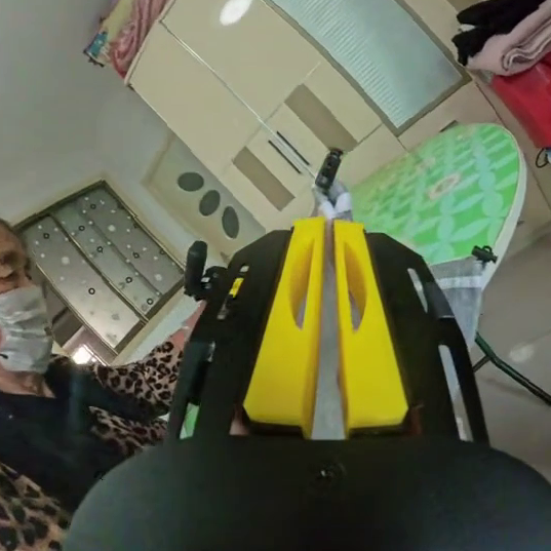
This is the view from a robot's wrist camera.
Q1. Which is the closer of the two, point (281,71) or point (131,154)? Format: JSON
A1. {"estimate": "point (281,71)"}

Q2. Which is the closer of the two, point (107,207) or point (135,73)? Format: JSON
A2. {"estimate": "point (135,73)"}

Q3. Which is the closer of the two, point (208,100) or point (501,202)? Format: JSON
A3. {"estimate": "point (501,202)"}

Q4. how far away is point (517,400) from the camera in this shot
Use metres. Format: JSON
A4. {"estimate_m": 0.72}

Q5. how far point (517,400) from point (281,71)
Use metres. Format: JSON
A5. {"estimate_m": 1.73}

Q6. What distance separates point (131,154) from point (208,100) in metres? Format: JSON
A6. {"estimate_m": 1.72}

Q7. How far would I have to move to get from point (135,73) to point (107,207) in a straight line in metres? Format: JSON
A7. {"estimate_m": 1.59}

